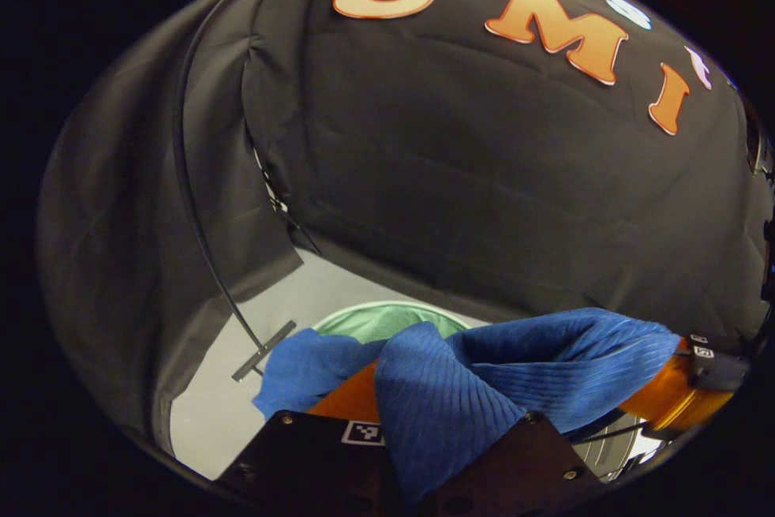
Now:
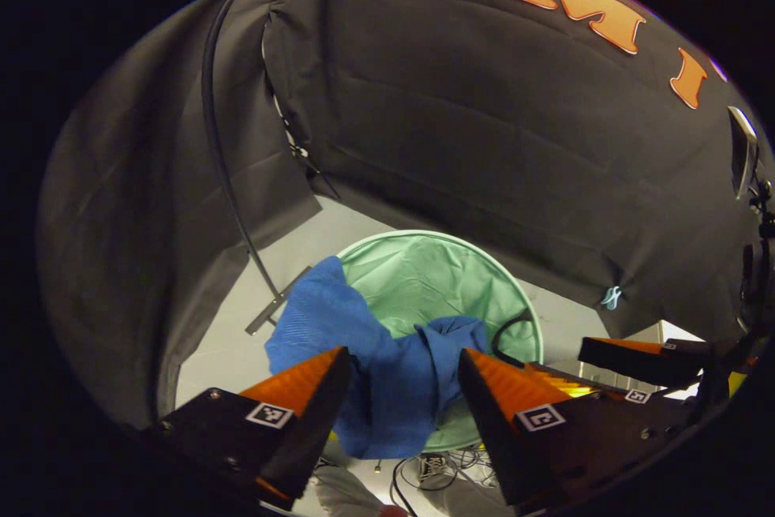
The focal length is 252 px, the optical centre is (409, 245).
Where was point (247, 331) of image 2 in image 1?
[233, 378]
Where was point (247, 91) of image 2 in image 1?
[227, 139]
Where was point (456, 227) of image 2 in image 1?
[436, 280]
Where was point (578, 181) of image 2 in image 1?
[554, 229]
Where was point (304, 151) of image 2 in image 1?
[284, 206]
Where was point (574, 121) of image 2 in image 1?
[549, 170]
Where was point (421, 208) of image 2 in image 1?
[400, 263]
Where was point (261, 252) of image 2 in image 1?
[242, 306]
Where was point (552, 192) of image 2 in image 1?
[528, 242]
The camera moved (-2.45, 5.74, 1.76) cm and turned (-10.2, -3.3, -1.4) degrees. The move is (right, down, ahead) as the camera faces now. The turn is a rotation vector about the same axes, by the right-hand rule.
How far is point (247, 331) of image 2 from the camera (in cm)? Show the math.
Same point in image 1: (233, 378)
Lens distortion: too large to triangulate
Depth: about 67.5 cm
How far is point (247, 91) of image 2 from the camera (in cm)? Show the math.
Same point in image 1: (227, 139)
Lens distortion: too large to triangulate
Depth: about 49.8 cm
